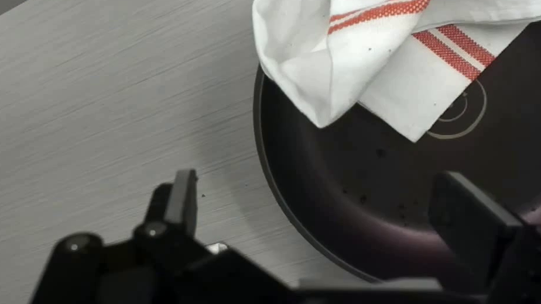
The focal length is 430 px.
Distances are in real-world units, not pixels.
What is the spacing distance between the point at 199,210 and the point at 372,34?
0.845 ft

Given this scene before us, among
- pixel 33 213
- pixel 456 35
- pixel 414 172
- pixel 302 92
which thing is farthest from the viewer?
pixel 33 213

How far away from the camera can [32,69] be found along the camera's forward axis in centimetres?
40.1

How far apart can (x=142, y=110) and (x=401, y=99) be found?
236 mm

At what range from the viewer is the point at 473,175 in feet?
1.27

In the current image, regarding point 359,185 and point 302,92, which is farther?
point 359,185

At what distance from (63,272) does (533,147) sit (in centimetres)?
38.4

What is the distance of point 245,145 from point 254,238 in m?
0.10

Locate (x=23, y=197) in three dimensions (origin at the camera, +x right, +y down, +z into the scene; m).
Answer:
(-0.269, 0.051, 0.449)

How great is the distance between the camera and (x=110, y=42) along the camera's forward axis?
388 millimetres

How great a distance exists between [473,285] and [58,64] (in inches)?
16.62

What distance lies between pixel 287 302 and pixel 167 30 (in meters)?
0.34

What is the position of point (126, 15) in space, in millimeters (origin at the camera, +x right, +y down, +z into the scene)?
(-131, -125, 379)

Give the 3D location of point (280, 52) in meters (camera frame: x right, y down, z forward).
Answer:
(0.006, -0.067, 0.291)

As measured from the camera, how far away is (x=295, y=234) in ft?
1.41

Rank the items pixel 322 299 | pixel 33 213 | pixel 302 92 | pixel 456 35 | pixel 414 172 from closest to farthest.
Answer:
pixel 322 299, pixel 302 92, pixel 456 35, pixel 414 172, pixel 33 213

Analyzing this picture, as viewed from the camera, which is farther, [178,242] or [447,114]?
[447,114]

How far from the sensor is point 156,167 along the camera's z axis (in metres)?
0.42

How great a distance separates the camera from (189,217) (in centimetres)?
13.0

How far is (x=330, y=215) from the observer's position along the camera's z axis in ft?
1.30

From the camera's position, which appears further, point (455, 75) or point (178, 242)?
point (455, 75)

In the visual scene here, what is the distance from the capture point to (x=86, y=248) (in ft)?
0.33

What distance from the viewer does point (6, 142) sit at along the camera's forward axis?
429 millimetres
